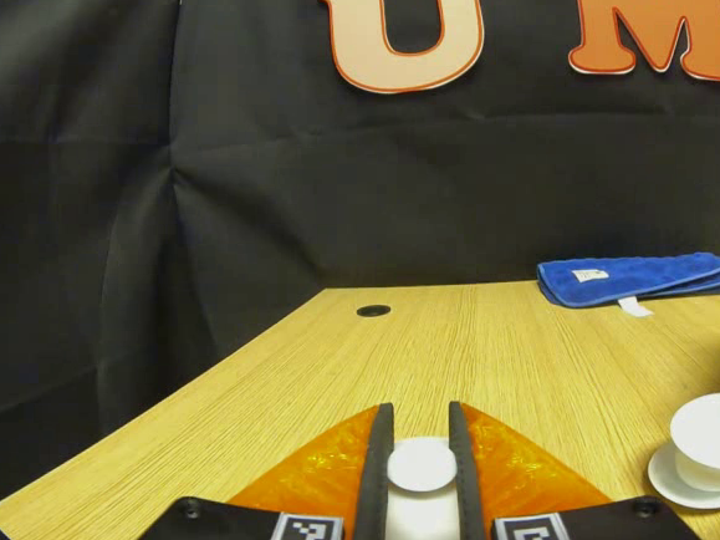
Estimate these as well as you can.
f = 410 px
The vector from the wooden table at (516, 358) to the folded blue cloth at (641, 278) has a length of 28 centimeters.
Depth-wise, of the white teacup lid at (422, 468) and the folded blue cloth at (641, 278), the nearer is the white teacup lid.
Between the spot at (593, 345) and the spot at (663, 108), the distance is 46 centimeters.
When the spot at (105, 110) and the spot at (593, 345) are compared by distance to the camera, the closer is the spot at (593, 345).
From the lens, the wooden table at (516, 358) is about 40 centimeters away.
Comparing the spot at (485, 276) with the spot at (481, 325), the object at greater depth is the spot at (485, 276).
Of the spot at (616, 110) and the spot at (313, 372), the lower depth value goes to the spot at (313, 372).
